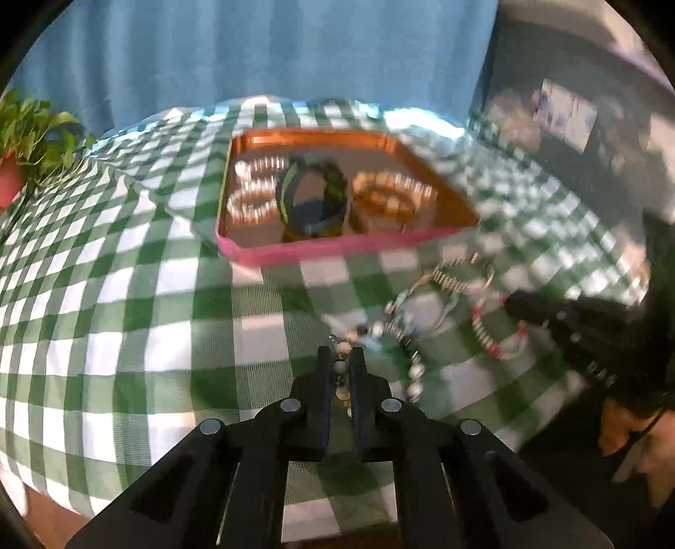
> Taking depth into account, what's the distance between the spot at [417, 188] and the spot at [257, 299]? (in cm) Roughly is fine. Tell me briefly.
Just about 22 centimetres.
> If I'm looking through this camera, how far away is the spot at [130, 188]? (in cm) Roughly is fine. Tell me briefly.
That's 23 centimetres.
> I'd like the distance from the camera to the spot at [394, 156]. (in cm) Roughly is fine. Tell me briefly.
That's 35 centimetres.
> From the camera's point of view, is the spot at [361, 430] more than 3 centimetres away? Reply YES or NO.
YES
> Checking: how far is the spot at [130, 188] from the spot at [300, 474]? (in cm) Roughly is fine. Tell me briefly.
The distance is about 34 centimetres.
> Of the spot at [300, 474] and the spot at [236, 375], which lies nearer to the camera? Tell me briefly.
The spot at [300, 474] is nearer the lens.
